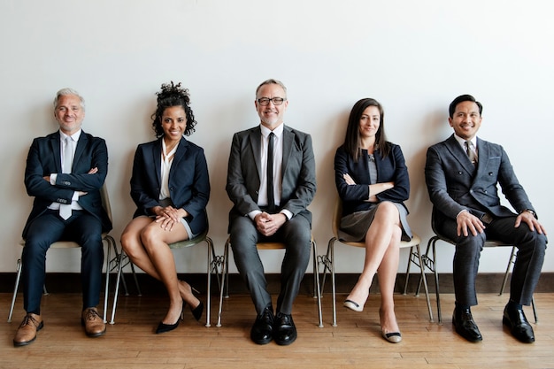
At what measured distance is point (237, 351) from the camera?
90.8 inches

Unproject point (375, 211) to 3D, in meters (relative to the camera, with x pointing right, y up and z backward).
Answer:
(0.63, -0.18, -2.61)

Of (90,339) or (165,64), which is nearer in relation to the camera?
(90,339)

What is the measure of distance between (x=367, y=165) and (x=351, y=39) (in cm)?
93

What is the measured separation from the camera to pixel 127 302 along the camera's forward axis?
3.02 m

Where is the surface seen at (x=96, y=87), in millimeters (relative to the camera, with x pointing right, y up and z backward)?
(-1342, 726, -3025)

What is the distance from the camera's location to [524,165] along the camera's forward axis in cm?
313

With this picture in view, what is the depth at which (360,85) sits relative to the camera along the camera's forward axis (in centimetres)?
302

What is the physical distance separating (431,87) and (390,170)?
73cm

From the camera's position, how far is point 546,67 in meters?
3.02

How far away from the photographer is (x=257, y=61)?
299 cm

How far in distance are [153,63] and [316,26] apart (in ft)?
4.03

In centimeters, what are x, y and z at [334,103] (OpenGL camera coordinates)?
(43, 61, -303)

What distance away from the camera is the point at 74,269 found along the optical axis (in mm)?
3211

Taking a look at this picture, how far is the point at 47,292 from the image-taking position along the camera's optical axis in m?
3.19

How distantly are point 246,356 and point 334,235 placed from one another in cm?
123

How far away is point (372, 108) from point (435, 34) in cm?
75

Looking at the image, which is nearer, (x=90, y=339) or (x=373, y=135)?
(x=90, y=339)

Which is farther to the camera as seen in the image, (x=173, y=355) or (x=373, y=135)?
(x=373, y=135)

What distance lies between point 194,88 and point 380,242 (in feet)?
5.68

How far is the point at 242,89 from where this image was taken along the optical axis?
9.89ft
